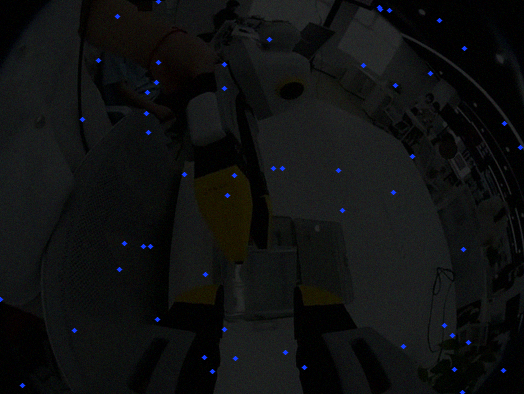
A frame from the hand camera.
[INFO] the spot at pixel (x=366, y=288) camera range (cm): 32
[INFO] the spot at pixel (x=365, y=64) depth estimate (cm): 345
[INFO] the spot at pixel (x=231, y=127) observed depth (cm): 10
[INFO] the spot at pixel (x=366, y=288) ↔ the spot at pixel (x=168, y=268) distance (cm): 39
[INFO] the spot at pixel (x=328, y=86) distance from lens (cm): 334
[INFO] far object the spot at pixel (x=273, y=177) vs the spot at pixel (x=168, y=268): spot at pixel (x=273, y=177)
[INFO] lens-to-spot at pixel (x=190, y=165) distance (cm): 35
